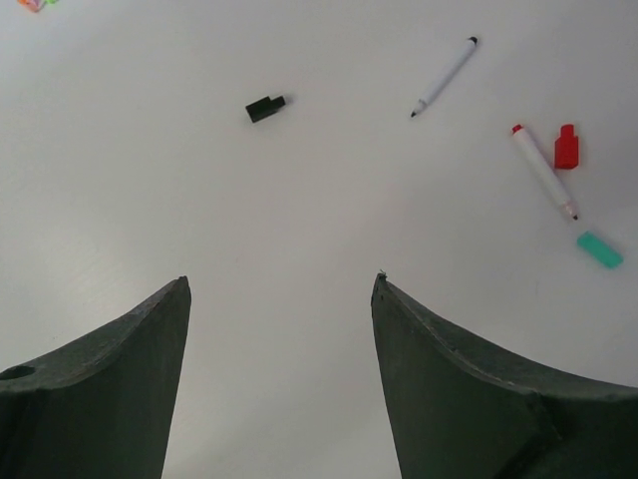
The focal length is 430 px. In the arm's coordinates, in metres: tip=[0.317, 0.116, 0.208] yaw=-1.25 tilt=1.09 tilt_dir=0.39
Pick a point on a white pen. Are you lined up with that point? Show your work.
White pen: at (468, 49)
Where the gripper would land, going straight down: (312, 308)
Offset right in the image ≈ 0.135 m
Offset up in the image ≈ 0.215 m
Image right, in the arm's axes = (cos(yaw), sin(yaw)) = (cos(-1.25), sin(-1.25)) = (0.315, -0.949)
Image up, in the arm's axes = (-sin(yaw), cos(yaw)) = (0.949, 0.315)
Move = offset right * image right + offset up * image up = 0.135 * (0.315, -0.949) + 0.215 * (0.949, 0.315) = (0.247, -0.060) m
New position = tip + move = (0.317, 0.116) + (0.247, -0.060) = (0.564, 0.056) m
Length of the move = sqrt(0.247^2 + (-0.060)^2) = 0.254 m
Lined up (within 0.02 m)? 0.254 >= 0.02, so no
